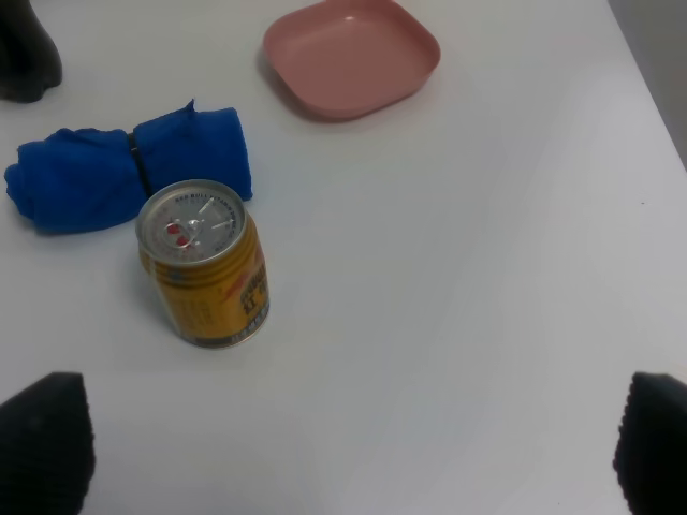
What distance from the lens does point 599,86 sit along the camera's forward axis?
557 millimetres

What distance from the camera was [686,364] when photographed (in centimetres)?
39.9

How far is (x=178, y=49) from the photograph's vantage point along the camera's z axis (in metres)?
0.595

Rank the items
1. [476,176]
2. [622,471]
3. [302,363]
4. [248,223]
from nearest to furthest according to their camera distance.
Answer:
1. [622,471]
2. [248,223]
3. [302,363]
4. [476,176]

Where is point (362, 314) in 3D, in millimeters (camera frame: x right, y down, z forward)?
(14, 35, 423)

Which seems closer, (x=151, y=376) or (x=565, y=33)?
(x=151, y=376)

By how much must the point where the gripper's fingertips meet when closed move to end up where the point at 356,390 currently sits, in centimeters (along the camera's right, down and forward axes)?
(0.5, 4.7, 27.1)

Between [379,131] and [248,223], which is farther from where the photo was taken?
[379,131]

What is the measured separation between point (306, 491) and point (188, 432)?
0.077 m

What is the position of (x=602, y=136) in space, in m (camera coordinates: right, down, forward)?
(0.208, -0.100, 0.520)

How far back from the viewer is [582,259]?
0.448 m

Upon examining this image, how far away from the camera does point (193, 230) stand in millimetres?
357

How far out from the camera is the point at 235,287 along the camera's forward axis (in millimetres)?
365

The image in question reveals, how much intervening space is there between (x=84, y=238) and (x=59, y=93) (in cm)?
17.1

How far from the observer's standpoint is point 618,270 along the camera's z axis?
1.448 ft

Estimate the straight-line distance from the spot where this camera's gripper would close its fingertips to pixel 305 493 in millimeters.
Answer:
256

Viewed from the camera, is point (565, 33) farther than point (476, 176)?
Yes

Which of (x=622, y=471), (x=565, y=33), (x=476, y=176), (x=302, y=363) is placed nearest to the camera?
(x=622, y=471)

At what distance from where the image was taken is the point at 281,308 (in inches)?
16.79

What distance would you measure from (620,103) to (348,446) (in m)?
0.372

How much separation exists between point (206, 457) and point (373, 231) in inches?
7.55

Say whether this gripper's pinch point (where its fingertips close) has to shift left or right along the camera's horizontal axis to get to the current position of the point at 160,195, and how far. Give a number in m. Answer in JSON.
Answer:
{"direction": "left", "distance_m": 0.107}

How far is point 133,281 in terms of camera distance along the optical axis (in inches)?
17.34

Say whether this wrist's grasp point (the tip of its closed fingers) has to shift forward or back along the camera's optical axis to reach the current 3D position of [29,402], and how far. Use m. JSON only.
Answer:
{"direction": "back", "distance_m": 0.019}

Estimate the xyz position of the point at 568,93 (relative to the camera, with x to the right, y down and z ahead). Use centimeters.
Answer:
(19.2, -14.2, 55.1)

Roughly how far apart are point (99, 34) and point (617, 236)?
48.8 cm

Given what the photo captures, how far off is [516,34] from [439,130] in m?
0.150
